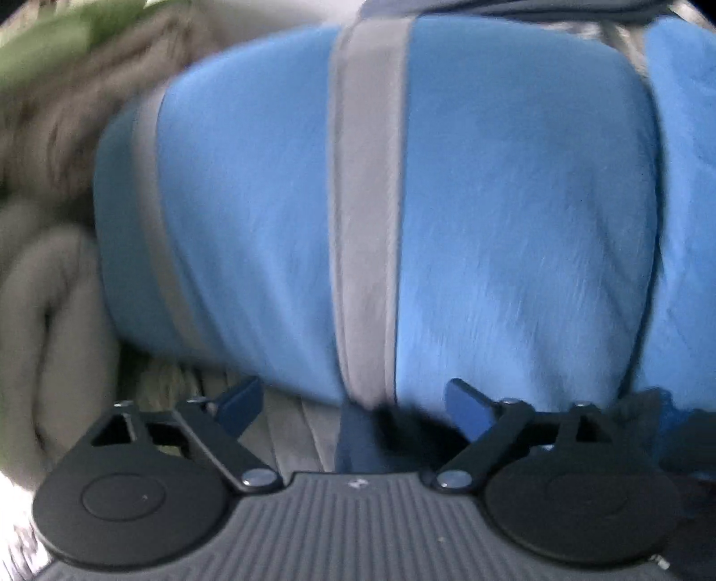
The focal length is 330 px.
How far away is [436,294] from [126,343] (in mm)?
440

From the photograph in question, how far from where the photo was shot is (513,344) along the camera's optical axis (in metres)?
0.168

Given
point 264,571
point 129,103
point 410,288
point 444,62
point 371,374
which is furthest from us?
point 129,103

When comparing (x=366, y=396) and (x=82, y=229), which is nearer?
(x=366, y=396)

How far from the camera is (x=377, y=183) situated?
0.165 meters

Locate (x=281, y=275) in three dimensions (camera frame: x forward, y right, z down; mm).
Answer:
(216, -50, -19)

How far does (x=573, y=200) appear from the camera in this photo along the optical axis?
0.426 ft

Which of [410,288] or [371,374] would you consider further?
[371,374]

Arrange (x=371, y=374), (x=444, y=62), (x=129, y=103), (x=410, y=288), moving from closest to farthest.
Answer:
(x=444, y=62) → (x=410, y=288) → (x=371, y=374) → (x=129, y=103)

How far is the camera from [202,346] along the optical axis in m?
0.315

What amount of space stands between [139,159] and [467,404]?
0.317 meters

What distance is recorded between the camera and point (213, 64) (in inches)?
7.20

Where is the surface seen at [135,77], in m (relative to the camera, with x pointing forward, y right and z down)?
(0.316, -0.323, -0.330)

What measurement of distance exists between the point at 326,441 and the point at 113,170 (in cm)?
36.1

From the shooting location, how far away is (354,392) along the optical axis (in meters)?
0.241

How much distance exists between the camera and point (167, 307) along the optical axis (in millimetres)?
301

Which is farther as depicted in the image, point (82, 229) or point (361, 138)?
point (82, 229)

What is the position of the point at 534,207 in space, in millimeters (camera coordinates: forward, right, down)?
(139, 85, -46)

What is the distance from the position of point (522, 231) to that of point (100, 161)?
41.7 cm

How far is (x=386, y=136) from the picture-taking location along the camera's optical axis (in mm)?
153

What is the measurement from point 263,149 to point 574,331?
0.208 m

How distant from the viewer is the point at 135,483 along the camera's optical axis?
0.046 meters

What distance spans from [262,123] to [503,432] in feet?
0.657
